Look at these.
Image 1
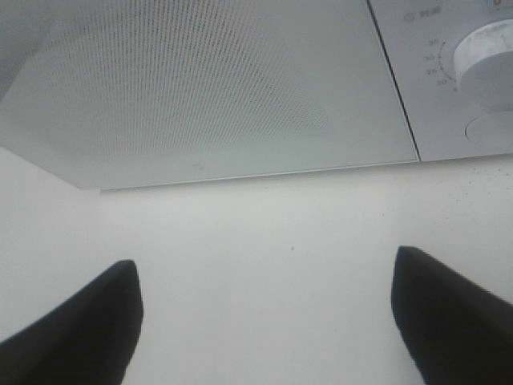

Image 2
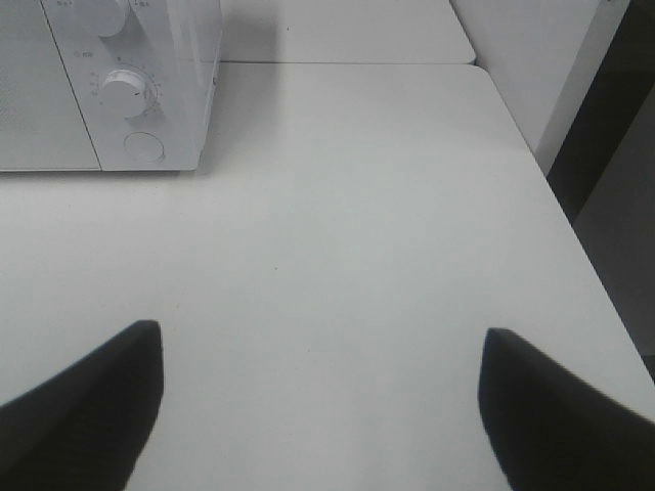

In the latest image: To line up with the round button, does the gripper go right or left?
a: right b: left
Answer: b
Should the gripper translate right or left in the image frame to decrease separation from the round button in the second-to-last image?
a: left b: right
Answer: b
